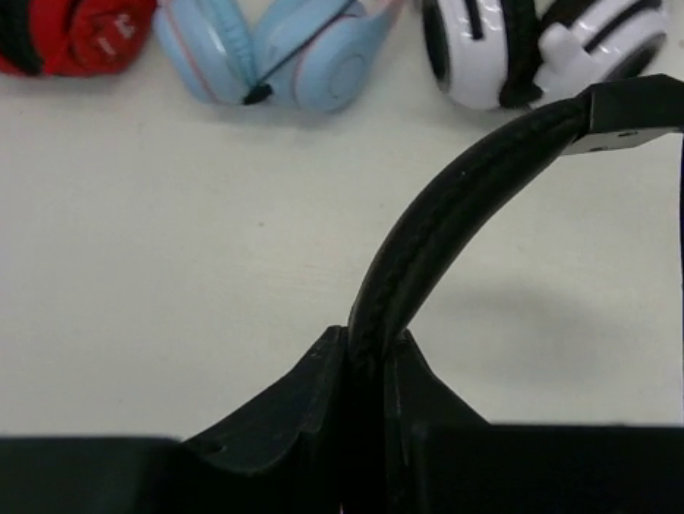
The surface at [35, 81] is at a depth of forty-six centimetres.
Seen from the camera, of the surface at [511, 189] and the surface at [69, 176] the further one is the surface at [69, 176].
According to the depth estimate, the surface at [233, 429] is eight centimetres from the camera.
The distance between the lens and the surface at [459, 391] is thirty-seven centimetres.
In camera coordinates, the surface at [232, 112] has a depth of forty-three centimetres.
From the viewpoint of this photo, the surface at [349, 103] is forty-two centimetres away.
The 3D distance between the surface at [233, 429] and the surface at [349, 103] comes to thirty-six centimetres.
